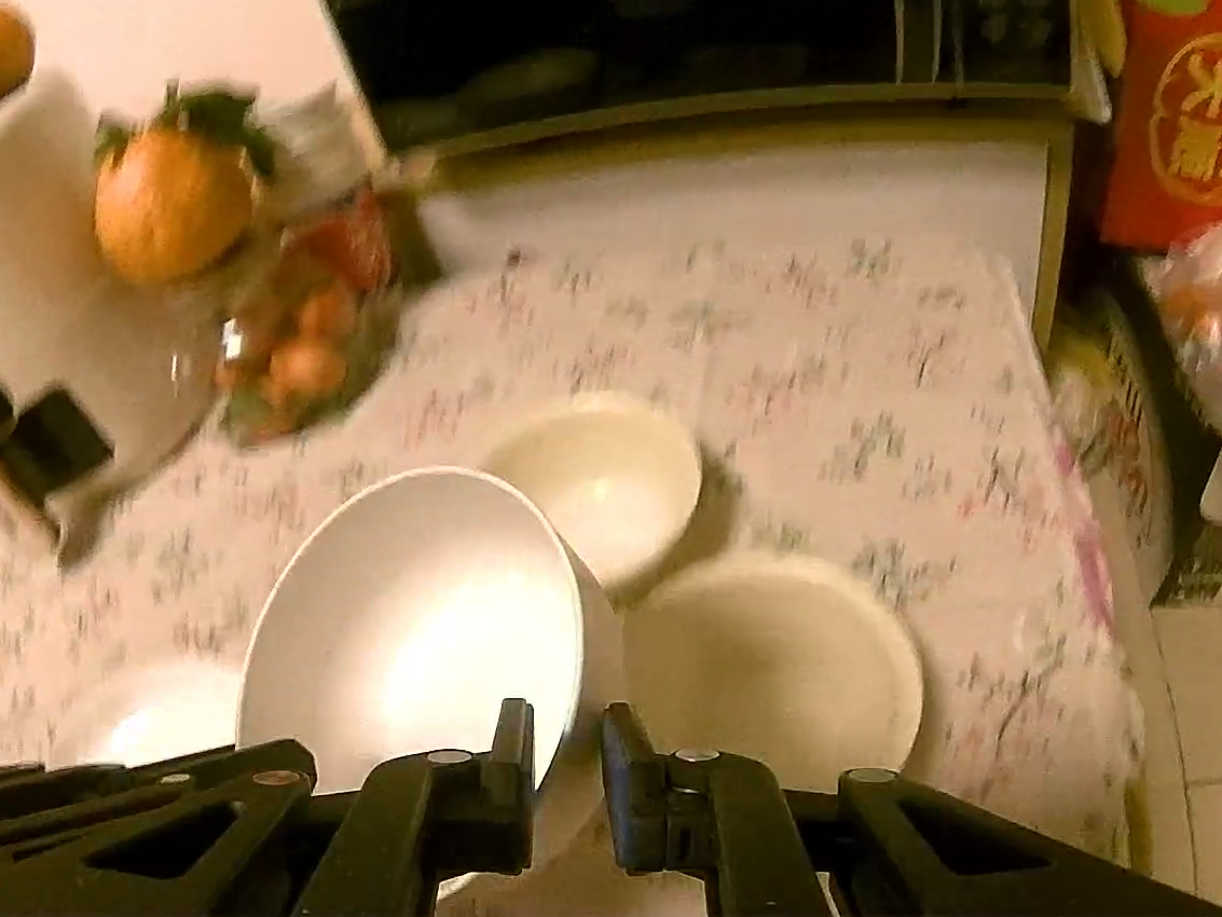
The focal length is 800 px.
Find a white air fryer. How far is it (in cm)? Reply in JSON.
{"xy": [47, 379], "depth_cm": 43.5}
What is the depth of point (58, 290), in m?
0.418
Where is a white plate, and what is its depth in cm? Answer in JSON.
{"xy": [167, 710], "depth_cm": 33.8}
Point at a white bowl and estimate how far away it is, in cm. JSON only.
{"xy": [616, 471], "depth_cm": 38.7}
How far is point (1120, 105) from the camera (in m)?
0.449
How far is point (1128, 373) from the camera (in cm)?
57.7
